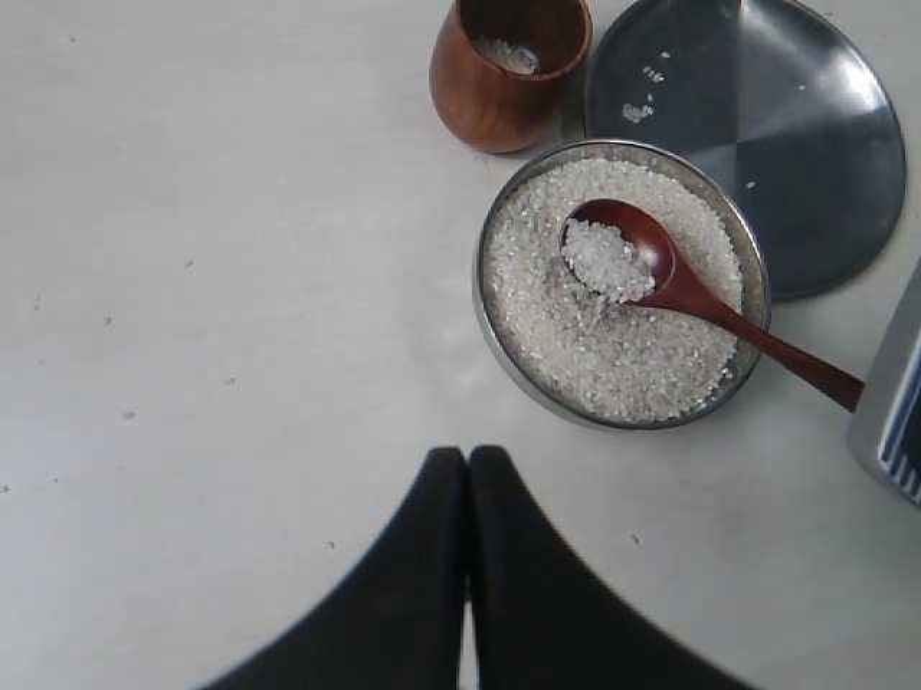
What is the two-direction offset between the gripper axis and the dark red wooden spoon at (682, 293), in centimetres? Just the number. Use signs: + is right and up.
(10.0, -3.3)
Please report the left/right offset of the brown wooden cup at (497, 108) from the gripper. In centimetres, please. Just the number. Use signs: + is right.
1.7
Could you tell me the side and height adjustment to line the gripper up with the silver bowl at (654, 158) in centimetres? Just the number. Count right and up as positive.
(9.2, 2.2)
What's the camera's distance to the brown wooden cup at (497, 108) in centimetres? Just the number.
34.0
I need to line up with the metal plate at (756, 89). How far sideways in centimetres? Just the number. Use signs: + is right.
18.0
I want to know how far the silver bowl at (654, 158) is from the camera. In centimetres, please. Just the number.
34.2
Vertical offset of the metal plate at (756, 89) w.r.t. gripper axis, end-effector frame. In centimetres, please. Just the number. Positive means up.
4.7
